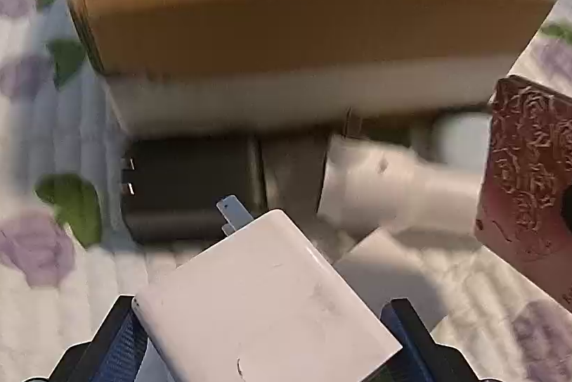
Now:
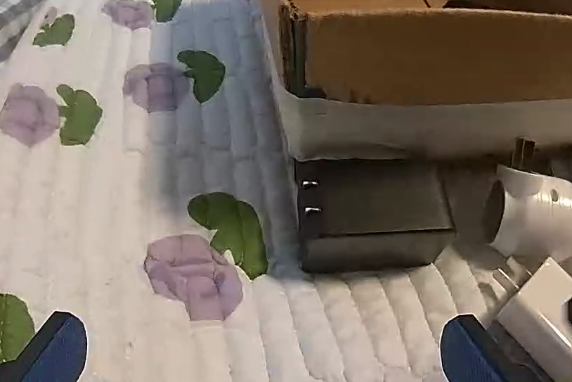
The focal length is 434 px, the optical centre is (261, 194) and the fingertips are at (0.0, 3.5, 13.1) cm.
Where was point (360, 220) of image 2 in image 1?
[173, 195]
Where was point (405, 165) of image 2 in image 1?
[223, 141]
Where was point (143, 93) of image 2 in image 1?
[9, 83]
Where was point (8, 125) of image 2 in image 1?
out of view
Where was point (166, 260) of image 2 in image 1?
[12, 235]
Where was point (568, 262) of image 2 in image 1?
[408, 234]
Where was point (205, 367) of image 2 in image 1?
[37, 327]
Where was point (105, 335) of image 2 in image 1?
out of view
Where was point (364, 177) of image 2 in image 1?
[176, 154]
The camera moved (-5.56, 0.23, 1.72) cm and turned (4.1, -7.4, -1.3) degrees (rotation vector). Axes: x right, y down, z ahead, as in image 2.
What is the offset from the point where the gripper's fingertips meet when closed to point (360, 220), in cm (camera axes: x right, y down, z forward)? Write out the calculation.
In image 1: (173, 195)
Lens distortion: small
Without the rotation = (173, 195) rotated by (-4.1, 7.4, 1.3) degrees = (230, 225)
Disparity in x = 230 - 360 = -130 px
Pixels from centre = 230 - 261 = -31 px
Depth = (focal length * move right - pixels from centre * move ahead) / disparity = (434 * (-5.56) - (-31) * 1.72) / (-130) = (-2413.04 - (-53.32)) / (-130) = -2359.72 / (-130) = 18.2 cm
Right of the camera = (x - centre x) * depth / focal length = (360 - 261) * 18.2 / 434 = 4.2 cm
Down from the camera = (y - centre y) * depth / focal length = (220 - 194) * 18.2 / 434 = 1.1 cm
Offset = (right, down, depth) - fingertips = (4.2, 1.1, 18.2) - (0.0, 3.5, 13.1) = (4.2, -2.4, 5.1) cm
If I closed now, would that point be between the fingertips? no
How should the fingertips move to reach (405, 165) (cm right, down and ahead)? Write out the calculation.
In image 1: (223, 141)
Lens distortion: small
Without the rotation = (223, 141) rotated by (-4.1, 7.4, 1.3) degrees = (280, 172)
Disparity in x = 280 - 405 = -125 px
Pixels from centre = 280 - 261 = 19 px
Depth = (focal length * move right - pixels from centre * move ahead) / disparity = (434 * (-5.56) - 19 * 1.72) / (-125) = (-2413.04 - 32.68) / (-125) = -2445.72 / (-125) = 19.6 cm
Right of the camera ~ 6.7 cm
Down from the camera ~ -1.3 cm
Offset = (right, down, depth) - fingertips = (6.7, -1.3, 19.6) - (0.0, 3.5, 13.1) = (6.7, -4.8, 6.5) cm
If I closed now, would that point be between the fingertips? no
